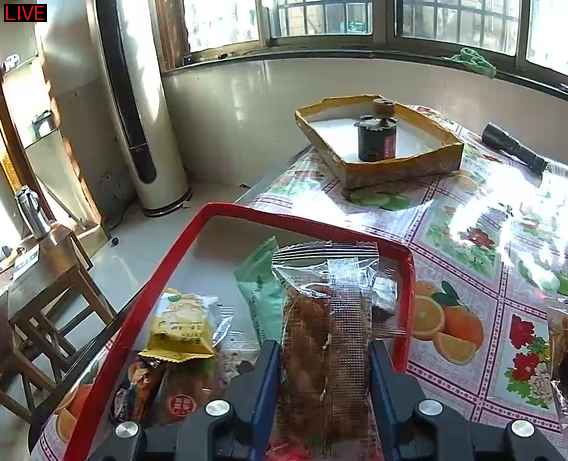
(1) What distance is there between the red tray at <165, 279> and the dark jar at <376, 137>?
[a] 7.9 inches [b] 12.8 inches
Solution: b
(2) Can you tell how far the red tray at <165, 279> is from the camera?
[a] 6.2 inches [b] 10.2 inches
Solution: b
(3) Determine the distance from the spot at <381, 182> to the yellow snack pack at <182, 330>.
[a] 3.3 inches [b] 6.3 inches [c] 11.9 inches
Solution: c
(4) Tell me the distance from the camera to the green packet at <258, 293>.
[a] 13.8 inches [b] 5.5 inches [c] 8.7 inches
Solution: c
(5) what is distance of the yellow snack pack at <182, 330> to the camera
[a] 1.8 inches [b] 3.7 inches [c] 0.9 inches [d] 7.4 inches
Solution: d
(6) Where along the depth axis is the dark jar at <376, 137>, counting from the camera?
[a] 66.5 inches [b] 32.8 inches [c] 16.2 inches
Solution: c
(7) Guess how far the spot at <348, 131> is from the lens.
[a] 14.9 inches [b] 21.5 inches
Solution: b
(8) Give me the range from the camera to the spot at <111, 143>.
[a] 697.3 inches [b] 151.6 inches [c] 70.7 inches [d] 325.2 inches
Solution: c
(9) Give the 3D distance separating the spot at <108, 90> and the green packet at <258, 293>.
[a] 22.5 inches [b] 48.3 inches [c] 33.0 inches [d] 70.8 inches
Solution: d
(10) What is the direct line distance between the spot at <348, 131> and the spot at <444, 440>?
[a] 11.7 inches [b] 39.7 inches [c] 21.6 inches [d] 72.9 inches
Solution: c
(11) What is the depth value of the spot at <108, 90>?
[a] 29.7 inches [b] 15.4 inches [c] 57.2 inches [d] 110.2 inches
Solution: c
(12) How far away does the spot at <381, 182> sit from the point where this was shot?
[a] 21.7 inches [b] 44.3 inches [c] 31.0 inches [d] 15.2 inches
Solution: d
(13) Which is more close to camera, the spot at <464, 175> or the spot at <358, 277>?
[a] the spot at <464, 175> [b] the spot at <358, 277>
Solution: b
